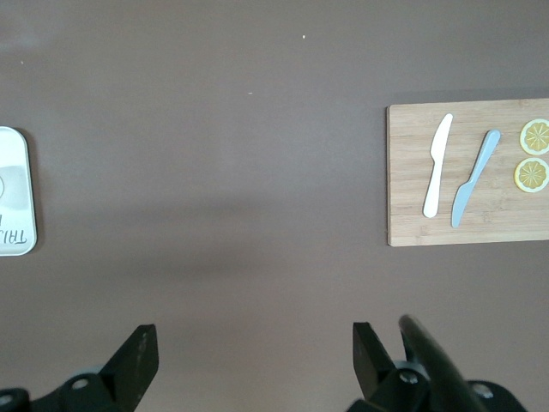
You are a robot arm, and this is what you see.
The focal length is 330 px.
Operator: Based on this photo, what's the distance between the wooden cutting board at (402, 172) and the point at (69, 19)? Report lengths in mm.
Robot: About 608 millimetres.
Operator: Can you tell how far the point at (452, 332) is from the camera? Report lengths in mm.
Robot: Close to 601 millimetres.
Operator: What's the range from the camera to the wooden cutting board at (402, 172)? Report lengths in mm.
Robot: Close to 559 millimetres.
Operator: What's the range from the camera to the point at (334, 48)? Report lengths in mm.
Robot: About 548 millimetres from the camera.
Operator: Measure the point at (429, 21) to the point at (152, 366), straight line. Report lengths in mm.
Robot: ~628 millimetres
